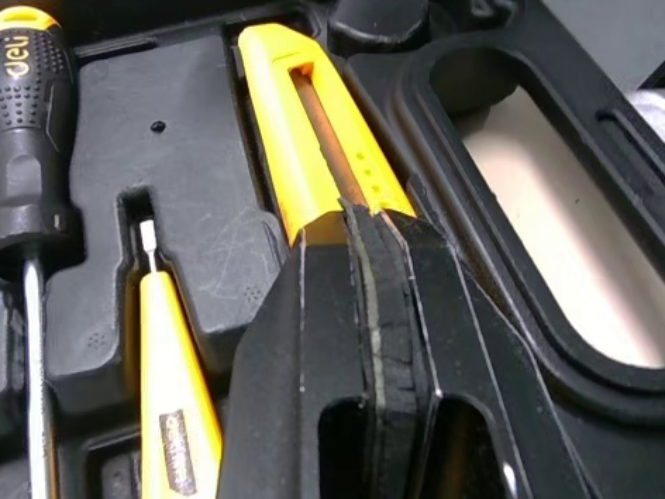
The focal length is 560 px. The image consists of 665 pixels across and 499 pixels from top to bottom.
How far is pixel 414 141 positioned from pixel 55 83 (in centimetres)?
9.7

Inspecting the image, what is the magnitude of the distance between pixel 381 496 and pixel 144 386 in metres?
0.055

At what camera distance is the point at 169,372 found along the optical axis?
0.327 ft

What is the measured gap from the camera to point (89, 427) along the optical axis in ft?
0.346

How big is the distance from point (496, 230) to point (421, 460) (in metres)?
0.061

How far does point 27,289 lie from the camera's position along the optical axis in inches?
4.54

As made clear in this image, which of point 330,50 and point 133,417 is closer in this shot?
point 133,417

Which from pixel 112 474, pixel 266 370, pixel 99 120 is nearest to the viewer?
pixel 266 370

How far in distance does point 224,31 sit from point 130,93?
0.130 ft

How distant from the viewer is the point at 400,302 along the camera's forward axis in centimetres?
6.7

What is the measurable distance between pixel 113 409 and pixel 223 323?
2.7cm

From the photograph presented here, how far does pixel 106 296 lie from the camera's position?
0.112 metres

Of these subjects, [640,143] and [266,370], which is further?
[640,143]

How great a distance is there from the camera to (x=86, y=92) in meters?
0.152

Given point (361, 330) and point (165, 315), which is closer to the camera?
point (361, 330)

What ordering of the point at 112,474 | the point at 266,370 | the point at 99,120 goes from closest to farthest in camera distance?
the point at 266,370, the point at 112,474, the point at 99,120

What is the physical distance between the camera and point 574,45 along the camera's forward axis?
5.64 inches

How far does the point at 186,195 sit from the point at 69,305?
0.115 feet

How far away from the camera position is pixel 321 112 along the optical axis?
133 mm

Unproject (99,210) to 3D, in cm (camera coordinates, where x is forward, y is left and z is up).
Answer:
(12.8, 5.4, 0.9)

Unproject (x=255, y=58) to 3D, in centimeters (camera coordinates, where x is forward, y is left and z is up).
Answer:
(14.5, 2.0, 5.0)

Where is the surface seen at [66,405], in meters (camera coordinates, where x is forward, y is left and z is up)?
(0.103, 0.050, -0.029)

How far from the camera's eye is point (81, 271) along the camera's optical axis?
0.385 feet
